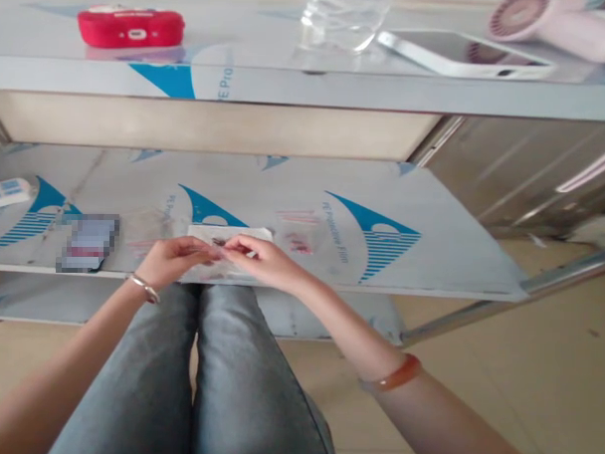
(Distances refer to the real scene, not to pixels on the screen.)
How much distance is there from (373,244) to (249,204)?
26.3 centimetres

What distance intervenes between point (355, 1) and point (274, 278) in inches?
13.98

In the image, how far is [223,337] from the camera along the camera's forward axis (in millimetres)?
499

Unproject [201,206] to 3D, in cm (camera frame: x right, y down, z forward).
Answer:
(-21.4, -5.5, 66.7)

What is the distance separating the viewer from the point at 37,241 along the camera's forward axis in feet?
1.614

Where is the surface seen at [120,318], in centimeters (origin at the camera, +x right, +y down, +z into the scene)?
(-18.2, 12.9, 30.5)

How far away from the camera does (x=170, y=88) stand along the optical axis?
0.212 meters

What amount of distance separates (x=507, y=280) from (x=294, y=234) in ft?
1.202

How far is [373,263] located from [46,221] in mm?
645

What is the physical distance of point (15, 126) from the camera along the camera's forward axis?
2.070 ft

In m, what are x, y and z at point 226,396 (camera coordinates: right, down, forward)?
(-0.099, 0.281, 0.429)

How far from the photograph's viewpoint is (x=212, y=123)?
0.752 metres

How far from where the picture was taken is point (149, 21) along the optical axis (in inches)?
8.04

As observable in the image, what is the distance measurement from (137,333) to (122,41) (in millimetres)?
482

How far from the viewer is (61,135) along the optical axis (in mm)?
686

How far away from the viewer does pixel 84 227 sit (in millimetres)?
546

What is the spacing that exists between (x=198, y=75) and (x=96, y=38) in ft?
0.333

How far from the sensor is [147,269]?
0.343 metres
